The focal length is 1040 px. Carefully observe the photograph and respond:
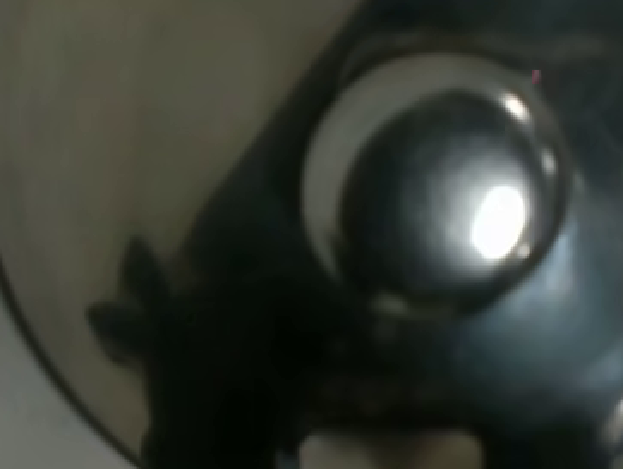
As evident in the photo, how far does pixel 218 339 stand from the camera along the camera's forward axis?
84mm

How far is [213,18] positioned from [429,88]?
0.018 metres

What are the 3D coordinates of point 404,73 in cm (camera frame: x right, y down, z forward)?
(0.7, -1.1, 7.4)

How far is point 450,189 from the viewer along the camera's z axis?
72mm

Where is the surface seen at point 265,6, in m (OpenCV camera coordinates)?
(-0.003, -0.017, 0.080)

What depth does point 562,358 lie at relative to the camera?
8.2 centimetres

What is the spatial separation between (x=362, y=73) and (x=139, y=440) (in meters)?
0.037

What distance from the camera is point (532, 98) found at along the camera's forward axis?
0.075 metres

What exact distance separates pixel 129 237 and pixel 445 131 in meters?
0.027

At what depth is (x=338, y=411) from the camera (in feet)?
0.275

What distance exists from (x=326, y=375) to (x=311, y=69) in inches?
0.94

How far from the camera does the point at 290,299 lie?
0.081 m

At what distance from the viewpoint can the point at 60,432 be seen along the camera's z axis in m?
0.186

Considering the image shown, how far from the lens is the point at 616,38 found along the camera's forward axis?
0.079 m

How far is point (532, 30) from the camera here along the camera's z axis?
78 mm

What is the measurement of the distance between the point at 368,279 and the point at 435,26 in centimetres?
1.9

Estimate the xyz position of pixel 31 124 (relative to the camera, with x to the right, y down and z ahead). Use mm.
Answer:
(-22, -9, 85)
